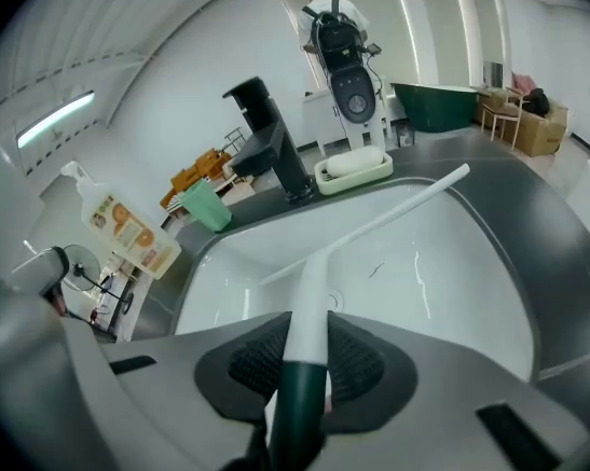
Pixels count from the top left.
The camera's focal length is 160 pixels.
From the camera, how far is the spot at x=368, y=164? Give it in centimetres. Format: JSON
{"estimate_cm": 23}
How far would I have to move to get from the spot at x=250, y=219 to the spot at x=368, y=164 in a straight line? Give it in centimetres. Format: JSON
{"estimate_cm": 23}
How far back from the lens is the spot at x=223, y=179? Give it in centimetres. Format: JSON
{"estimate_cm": 236}
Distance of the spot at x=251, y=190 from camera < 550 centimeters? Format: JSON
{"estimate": true}
